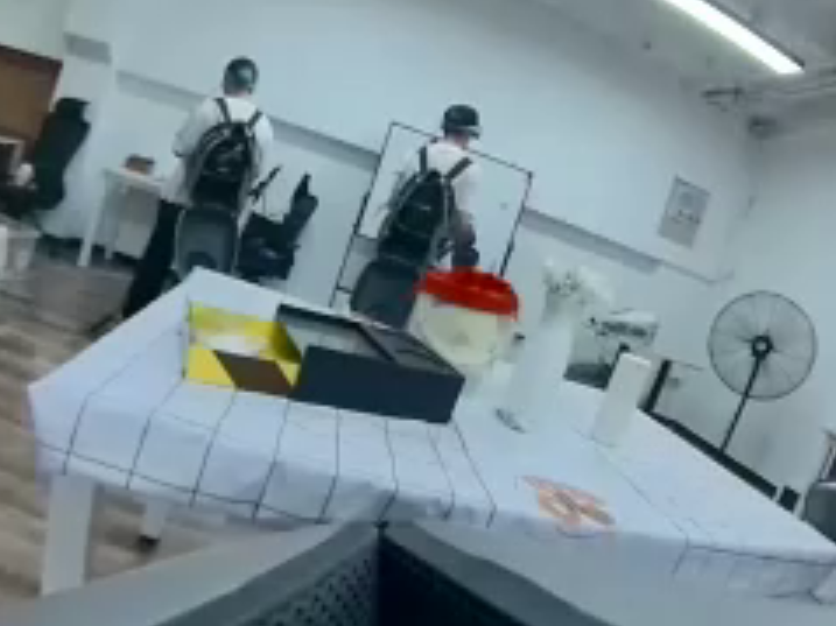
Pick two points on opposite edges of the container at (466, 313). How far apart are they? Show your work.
Real size ≈ 19.6 cm
Edges: (424, 277), (507, 348)
Size in pixels = √((507 - 424)² + (348 - 277)²) = 109 px
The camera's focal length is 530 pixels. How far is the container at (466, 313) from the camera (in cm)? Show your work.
Distance = focal length × real size / size in pixels = 530 × 19.6 / 109 = 95.3 cm
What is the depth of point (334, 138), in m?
3.95
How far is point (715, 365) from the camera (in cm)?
364.6
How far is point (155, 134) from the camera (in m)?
3.79
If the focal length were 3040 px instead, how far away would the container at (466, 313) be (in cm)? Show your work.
Distance = focal length × real size / size in pixels = 3040 × 19.6 / 109 = 546.6 cm
